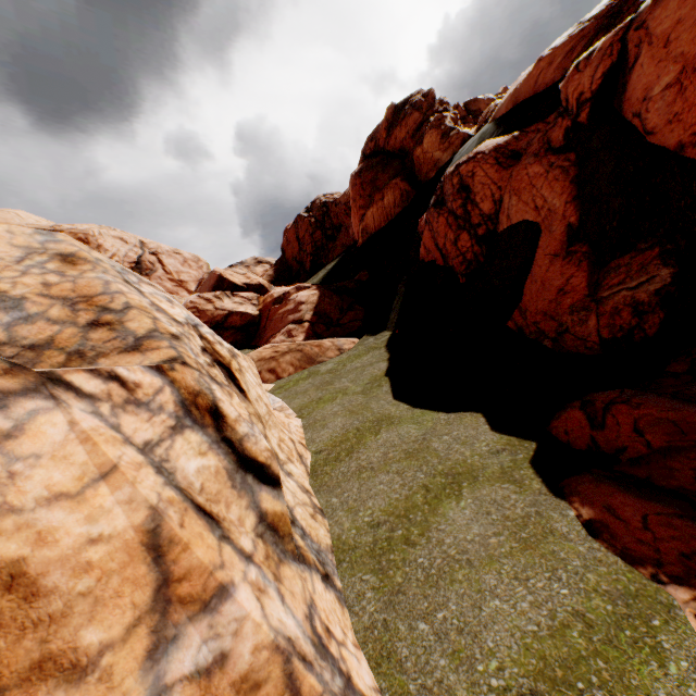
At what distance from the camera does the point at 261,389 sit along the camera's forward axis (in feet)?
28.9

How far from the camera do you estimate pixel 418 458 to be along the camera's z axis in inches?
308

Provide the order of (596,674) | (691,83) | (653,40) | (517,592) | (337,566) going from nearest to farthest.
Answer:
1. (596,674)
2. (517,592)
3. (337,566)
4. (691,83)
5. (653,40)

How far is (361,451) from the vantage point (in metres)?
8.61

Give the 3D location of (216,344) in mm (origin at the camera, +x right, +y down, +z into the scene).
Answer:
(-2827, -82, 7508)

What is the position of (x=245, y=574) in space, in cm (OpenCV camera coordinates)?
(-107, 236, 362)

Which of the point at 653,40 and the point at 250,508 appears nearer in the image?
the point at 250,508

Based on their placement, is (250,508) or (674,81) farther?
(674,81)

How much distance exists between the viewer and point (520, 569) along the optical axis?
493 centimetres

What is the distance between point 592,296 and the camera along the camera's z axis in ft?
30.3

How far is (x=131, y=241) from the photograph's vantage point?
63250 millimetres

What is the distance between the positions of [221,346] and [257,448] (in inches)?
124

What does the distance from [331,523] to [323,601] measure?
212 centimetres

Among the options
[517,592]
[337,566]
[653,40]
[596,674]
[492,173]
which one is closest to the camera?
[596,674]

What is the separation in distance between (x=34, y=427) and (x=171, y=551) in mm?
1660

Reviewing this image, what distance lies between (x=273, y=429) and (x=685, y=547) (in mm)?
6897

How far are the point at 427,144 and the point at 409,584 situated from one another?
26.8 metres

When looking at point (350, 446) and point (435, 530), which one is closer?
point (435, 530)

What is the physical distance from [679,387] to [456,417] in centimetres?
443

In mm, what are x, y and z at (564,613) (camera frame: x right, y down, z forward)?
(2652, 3250, 4254)

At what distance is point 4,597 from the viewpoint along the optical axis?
7.79 feet

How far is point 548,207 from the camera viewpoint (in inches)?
433

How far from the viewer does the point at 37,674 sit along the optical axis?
89.1 inches
